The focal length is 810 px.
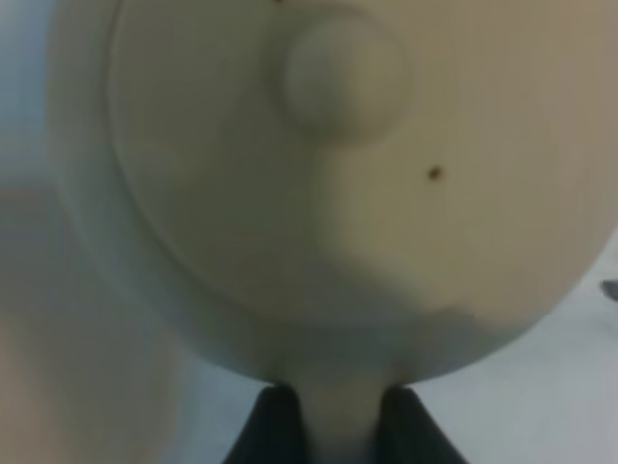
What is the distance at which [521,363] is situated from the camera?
0.670 ft

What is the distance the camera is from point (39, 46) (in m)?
0.223

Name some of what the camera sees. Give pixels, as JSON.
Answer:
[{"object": "brown teapot", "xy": [411, 222]}]

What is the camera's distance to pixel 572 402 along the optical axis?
0.665 ft

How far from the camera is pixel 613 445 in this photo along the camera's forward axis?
0.202 meters

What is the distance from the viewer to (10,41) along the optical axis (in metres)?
0.223

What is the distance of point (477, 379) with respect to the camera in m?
0.207

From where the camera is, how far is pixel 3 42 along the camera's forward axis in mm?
223
